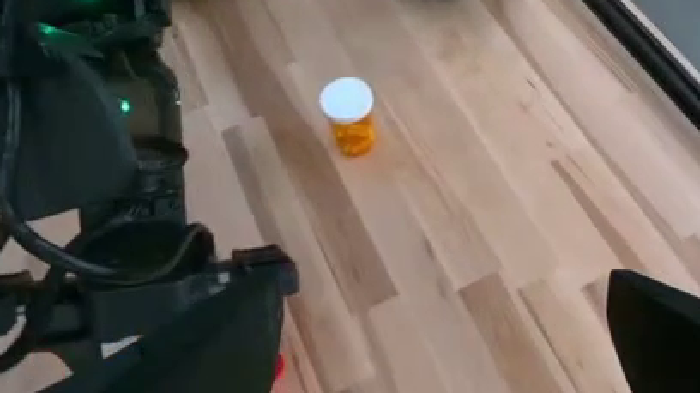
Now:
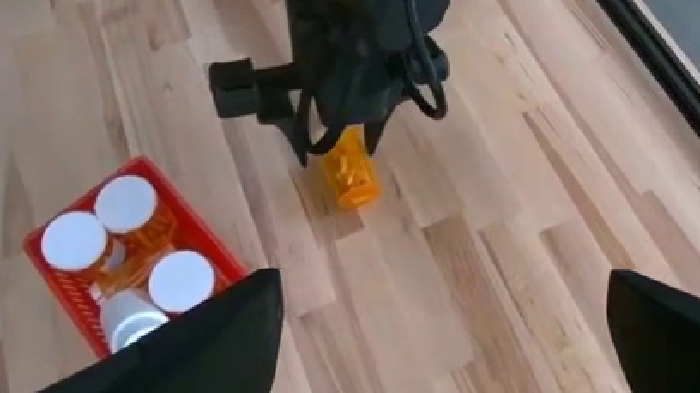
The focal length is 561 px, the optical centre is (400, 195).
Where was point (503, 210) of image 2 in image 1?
[541, 266]
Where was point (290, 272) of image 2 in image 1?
[324, 346]
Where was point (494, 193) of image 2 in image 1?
[531, 248]
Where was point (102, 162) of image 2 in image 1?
hidden
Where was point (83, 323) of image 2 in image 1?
out of view
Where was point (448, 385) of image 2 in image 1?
out of view
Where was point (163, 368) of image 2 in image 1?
on the gripper
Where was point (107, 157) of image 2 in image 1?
hidden
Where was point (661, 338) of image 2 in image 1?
on the gripper
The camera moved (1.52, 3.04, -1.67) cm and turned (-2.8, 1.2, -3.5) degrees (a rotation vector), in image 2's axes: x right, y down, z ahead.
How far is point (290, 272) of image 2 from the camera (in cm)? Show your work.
In image 1: (324, 346)
Lens distortion: small
With the camera's turn undone = (324, 346) rotated by (2.8, -1.2, 3.5) degrees = (305, 312)
Shift in y = 312 − 272 = 40 px
Pixels from centre = 312 − 195 = 117 px
Depth = (focal length × move down − pixels from centre × move ahead) / shift = (561 × 3.04 − 117 × (-1.67)) / 40 = (1705.44 − (-195.39)) / 40 = 1900.83 / 40 = 47.5 cm
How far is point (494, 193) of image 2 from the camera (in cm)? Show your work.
In image 1: (531, 248)
Lens distortion: small
With the camera's turn undone = (531, 248) rotated by (2.8, -1.2, 3.5) degrees = (516, 228)
Shift in y = 228 − 193 = 35 px
Pixels from centre = 228 − 195 = 33 px
Depth = (focal length × move down − pixels from centre × move ahead) / shift = (561 × 3.04 − 33 × (-1.67)) / 35 = (1705.44 − (-55.11)) / 35 = 1760.55 / 35 = 50.3 cm
